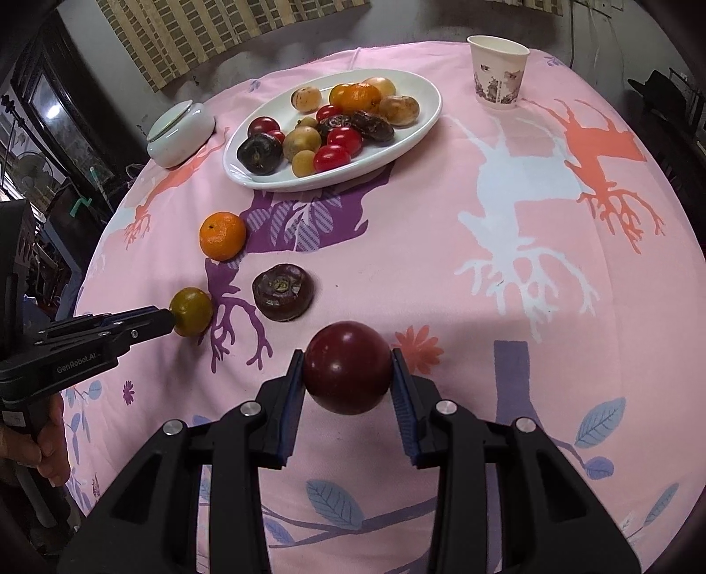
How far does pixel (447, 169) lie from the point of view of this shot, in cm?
21.1 centimetres.
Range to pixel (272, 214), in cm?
24.3 centimetres.
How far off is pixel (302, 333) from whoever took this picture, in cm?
18.4 centimetres.
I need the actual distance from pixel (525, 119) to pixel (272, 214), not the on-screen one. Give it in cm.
29.4 centimetres.
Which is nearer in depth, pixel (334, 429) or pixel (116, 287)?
Pixel (334, 429).
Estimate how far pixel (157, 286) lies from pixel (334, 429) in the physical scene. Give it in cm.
24.7 centimetres.
